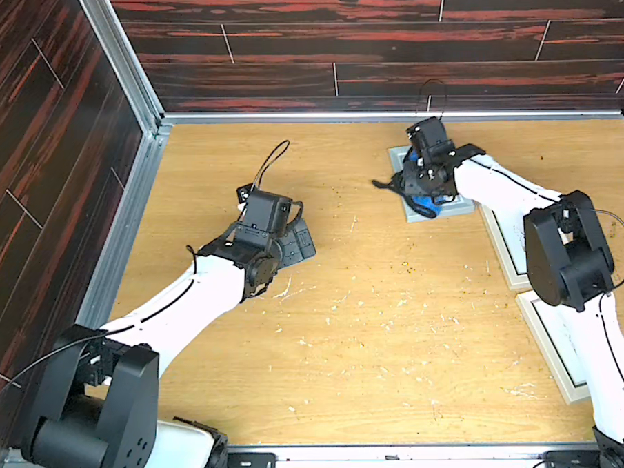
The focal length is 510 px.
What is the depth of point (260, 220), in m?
0.697
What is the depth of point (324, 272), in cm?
97.7
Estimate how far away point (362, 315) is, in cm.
91.8
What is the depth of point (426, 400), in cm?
82.5
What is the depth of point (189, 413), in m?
0.822
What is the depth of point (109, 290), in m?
0.973
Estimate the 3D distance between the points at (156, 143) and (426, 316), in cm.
76.3
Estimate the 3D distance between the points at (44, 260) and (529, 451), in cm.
85.7
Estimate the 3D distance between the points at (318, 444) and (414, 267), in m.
0.349
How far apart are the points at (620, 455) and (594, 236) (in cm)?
28.9
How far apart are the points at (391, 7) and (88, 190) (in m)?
0.701
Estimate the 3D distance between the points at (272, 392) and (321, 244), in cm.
29.6
